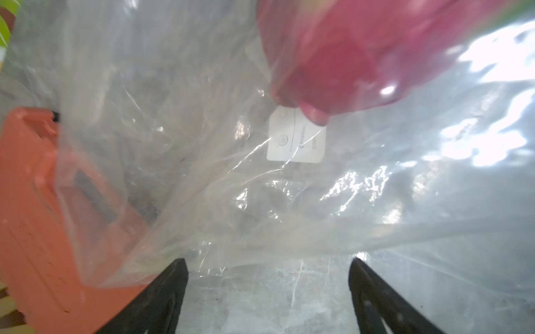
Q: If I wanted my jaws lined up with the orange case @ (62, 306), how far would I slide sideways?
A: Left: 0.225 m
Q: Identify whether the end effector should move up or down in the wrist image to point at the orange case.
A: Down
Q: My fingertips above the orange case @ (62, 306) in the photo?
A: Yes
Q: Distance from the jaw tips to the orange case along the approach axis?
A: 0.055 m
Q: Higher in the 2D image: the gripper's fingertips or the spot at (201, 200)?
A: The spot at (201, 200)
